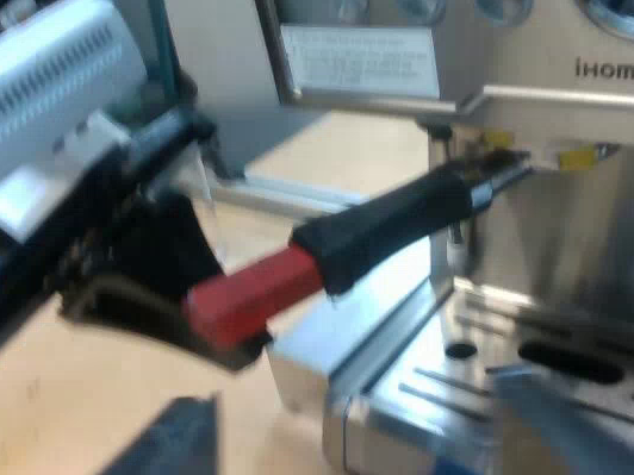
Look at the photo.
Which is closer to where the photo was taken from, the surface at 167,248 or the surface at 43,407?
the surface at 167,248

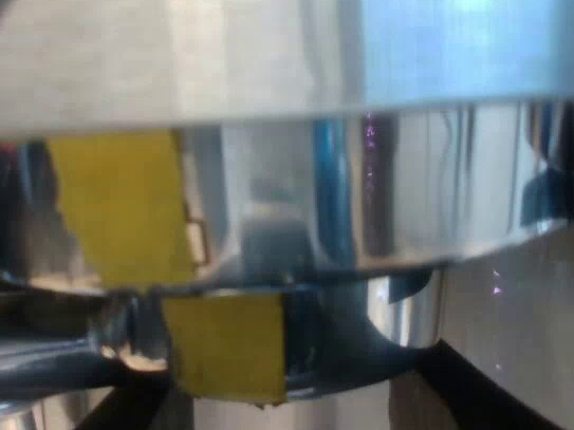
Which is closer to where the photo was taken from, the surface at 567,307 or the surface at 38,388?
the surface at 38,388

